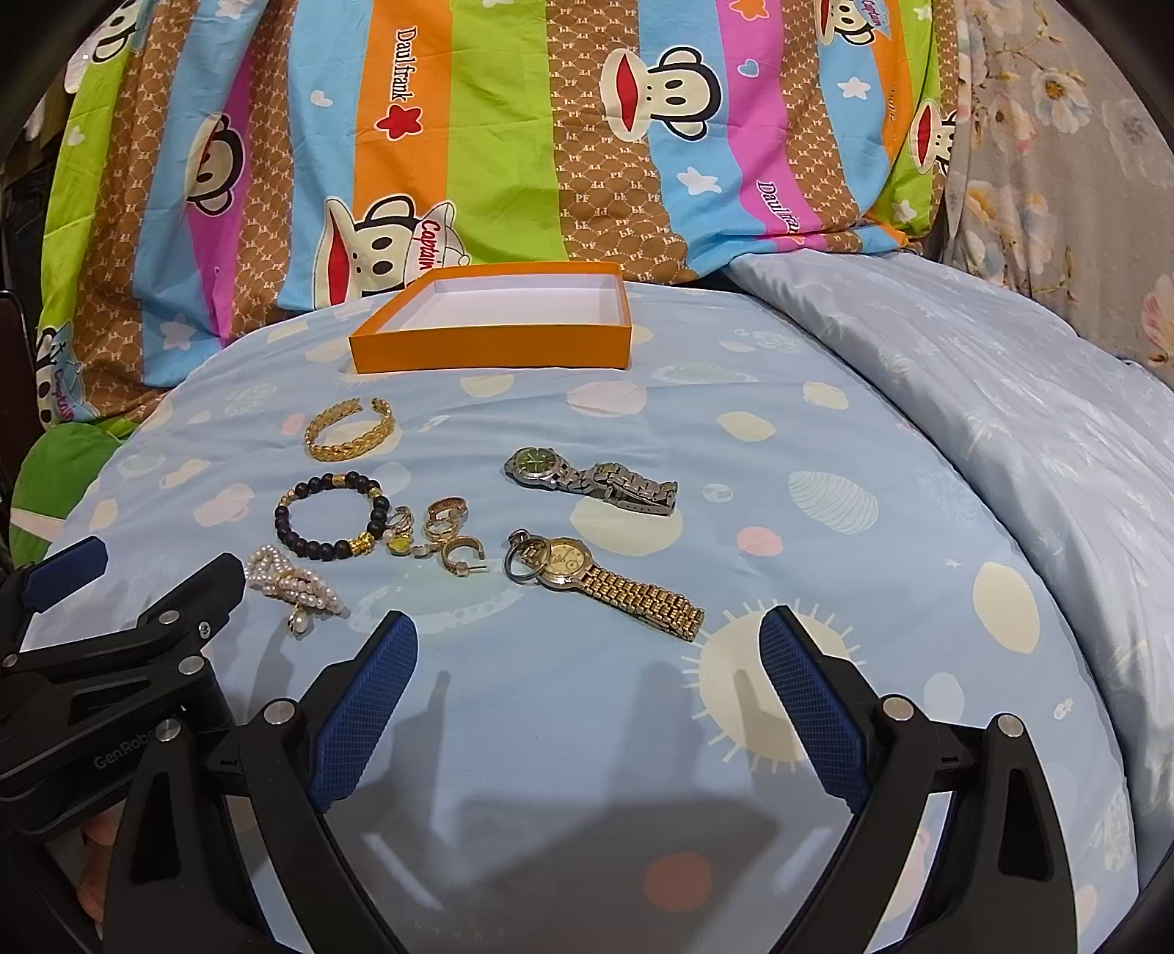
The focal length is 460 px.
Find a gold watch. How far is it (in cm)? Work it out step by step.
Location: (560, 564)
Opposite edges: (509, 547), (703, 615)
Apparent size = √((703 − 509)² + (615 − 547)²) = 206 px
Physical size ≈ 8.0 cm
Distance = focal length × physical size ÷ apparent size = 460 × 8.0 ÷ 206 = 17.9 cm
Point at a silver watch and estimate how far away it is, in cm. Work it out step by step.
Location: (617, 485)
Opposite edges: (507, 460), (674, 499)
Apparent size = √((674 − 507)² + (499 − 460)²) = 171 px
Physical size ≈ 8.2 cm
Distance = focal length × physical size ÷ apparent size = 460 × 8.2 ÷ 171 = 22.1 cm
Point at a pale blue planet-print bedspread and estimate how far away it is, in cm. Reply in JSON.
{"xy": [577, 780], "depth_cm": 11.5}
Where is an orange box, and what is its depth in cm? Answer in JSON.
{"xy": [536, 312], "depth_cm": 40.0}
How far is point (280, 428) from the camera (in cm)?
25.5
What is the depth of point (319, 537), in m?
0.185
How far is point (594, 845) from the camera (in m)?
0.100
